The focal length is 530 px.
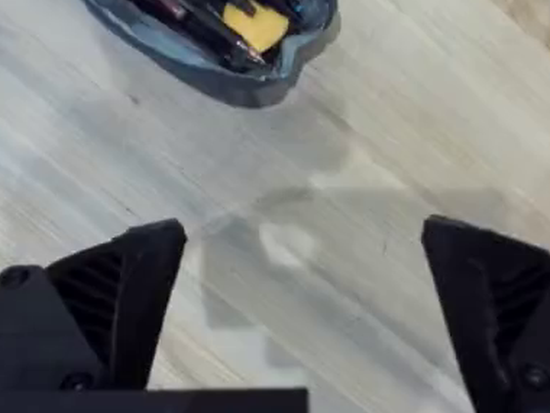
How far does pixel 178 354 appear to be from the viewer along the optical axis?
1.247 ft

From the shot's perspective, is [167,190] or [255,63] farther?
[167,190]

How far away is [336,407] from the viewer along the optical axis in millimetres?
381

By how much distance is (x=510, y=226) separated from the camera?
372 mm

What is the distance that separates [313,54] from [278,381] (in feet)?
0.76

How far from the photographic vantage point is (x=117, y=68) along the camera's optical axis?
368 millimetres

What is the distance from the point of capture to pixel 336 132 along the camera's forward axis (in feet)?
1.21

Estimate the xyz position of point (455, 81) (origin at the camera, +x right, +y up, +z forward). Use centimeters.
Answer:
(12.7, 8.8, 36.5)

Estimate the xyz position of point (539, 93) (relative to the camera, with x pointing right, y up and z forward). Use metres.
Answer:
(0.187, 0.080, 0.365)

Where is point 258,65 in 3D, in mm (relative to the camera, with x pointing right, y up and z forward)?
(-10, 88, 329)

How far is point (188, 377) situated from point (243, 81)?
0.21 metres

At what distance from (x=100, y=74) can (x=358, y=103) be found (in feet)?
0.59

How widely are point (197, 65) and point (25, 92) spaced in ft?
0.45

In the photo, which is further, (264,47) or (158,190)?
(158,190)

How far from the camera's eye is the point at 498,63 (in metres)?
0.36

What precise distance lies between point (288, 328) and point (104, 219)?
15.0 cm

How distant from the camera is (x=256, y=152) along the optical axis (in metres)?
0.37

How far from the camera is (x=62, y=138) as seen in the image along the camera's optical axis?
37.2 centimetres

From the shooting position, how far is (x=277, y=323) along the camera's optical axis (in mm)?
378

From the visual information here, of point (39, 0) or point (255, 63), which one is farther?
point (39, 0)

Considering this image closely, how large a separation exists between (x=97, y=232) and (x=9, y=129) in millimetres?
92
